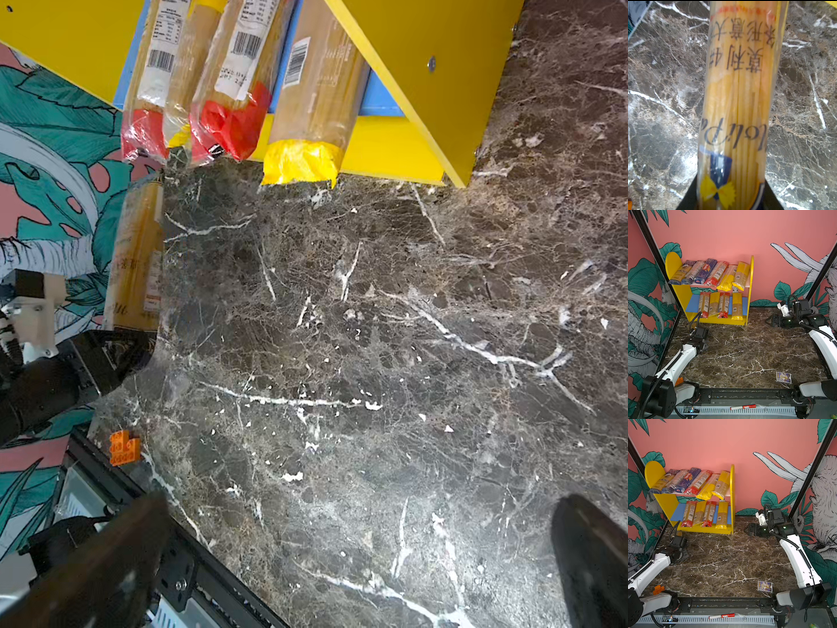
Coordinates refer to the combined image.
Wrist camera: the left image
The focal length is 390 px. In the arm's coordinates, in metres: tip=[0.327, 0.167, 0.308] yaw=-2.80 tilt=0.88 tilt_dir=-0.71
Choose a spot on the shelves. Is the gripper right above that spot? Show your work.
Shelves: at (408, 16)
Spot straight below the gripper: (532, 438)
Gap right in the picture ≈ -0.023 m
Gap up in the picture ≈ 0.255 m
Picture right, in the arm's axes = (cos(yaw), sin(yaw)) = (cos(-2.80), sin(-2.80)) = (-0.942, -0.335)
Picture up, in the arm's axes = (-sin(yaw), cos(yaw)) = (0.335, -0.942)
Move = gap right × picture right + gap up × picture up = -0.023 × (-0.942, -0.335) + 0.255 × (0.335, -0.942) = (0.107, -0.233) m
Goal = tip + move = (0.327, 0.167) + (0.107, -0.233) = (0.434, -0.066) m
Length of the move = √(0.107² + (-0.233)²) = 0.256 m
Lined up (within 0.02 m)? 0.256 ≥ 0.02, so no
